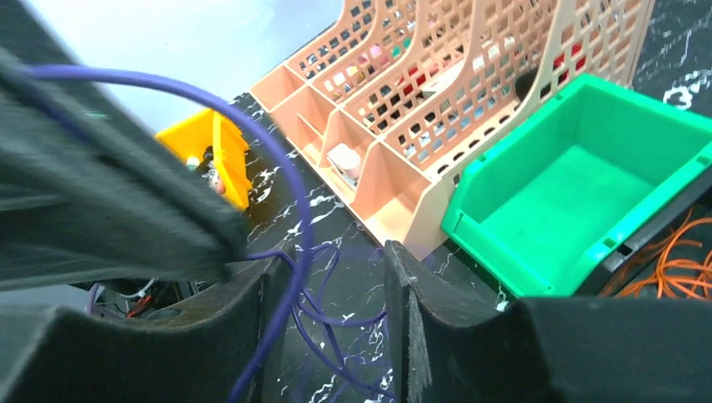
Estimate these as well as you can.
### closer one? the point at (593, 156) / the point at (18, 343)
The point at (18, 343).

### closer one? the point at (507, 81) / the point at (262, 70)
The point at (507, 81).

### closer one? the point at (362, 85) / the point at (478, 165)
The point at (478, 165).

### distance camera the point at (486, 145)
31.3 cm.

